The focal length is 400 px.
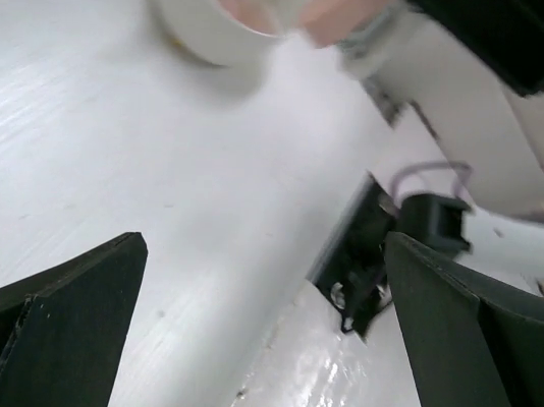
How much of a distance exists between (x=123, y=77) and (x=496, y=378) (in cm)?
39.4

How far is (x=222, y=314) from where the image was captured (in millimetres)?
405

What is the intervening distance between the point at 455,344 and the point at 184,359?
1.077 feet

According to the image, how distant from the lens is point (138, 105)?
1.275 ft

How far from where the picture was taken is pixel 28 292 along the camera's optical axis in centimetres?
9.0

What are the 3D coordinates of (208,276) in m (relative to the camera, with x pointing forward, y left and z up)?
(0.403, 0.064, -0.073)

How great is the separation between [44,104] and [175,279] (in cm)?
19.2

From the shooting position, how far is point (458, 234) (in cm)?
42.2

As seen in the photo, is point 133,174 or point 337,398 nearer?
point 133,174

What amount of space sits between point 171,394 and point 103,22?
354mm

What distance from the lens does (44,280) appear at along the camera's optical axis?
0.099 meters

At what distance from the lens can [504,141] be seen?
2.230 ft

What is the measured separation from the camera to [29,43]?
0.339 metres

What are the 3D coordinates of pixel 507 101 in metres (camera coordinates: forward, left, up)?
(0.628, -0.381, 0.165)

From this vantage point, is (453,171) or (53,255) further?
(453,171)

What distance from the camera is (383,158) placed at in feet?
2.031

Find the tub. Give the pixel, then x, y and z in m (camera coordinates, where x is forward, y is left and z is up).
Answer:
(211, 18), at (0.366, 0.056, 0.171)

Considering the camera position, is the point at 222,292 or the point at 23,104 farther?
the point at 222,292
